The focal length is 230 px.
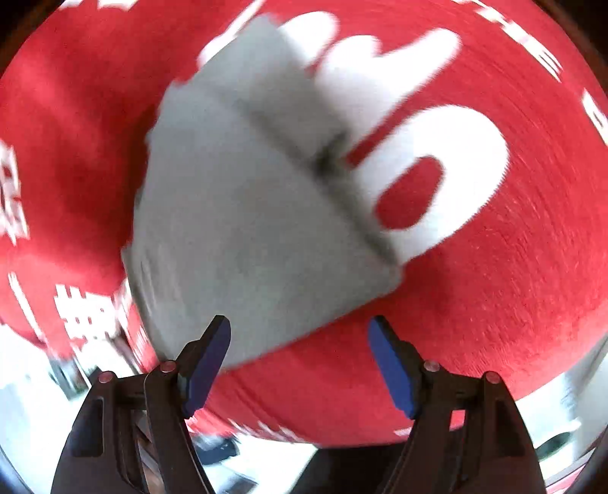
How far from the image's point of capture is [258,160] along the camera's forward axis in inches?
6.55

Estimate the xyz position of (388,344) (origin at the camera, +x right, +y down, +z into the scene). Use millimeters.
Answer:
(39, 38, 92)

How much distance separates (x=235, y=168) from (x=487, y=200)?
181 millimetres

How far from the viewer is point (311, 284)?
6.51 inches

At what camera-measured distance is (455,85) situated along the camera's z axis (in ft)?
0.288

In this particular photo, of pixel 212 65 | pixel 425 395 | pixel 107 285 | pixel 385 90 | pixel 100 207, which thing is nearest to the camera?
pixel 425 395

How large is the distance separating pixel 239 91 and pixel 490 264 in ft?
0.753

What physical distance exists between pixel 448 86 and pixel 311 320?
189mm

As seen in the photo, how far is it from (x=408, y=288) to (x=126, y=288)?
57.9cm

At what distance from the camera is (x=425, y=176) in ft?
0.381

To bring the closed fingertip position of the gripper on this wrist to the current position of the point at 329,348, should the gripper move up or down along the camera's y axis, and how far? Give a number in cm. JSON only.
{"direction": "down", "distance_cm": 3.6}

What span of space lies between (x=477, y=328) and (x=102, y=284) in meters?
0.626

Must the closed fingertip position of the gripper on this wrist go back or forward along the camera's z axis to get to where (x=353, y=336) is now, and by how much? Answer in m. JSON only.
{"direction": "forward", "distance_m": 0.034}

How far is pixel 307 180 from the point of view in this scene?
15.5cm

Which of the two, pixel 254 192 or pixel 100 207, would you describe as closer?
pixel 254 192

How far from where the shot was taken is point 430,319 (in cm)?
13.2

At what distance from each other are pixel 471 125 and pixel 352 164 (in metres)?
0.082

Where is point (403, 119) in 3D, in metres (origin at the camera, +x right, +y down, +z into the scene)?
(0.063, -0.083, 0.113)

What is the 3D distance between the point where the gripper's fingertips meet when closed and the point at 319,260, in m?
0.047

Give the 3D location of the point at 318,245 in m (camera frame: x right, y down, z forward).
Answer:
(0.013, -0.008, 0.158)

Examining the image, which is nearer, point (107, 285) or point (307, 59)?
point (307, 59)

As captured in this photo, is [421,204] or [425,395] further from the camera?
[421,204]

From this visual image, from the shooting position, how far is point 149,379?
64mm

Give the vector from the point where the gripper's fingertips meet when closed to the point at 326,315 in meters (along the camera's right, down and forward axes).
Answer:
(0.019, 0.005, 0.036)

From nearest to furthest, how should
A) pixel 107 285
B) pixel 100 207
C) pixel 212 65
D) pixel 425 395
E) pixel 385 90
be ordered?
1. pixel 425 395
2. pixel 385 90
3. pixel 212 65
4. pixel 100 207
5. pixel 107 285

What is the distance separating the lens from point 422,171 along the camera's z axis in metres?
0.116

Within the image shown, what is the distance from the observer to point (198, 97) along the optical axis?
0.590 ft
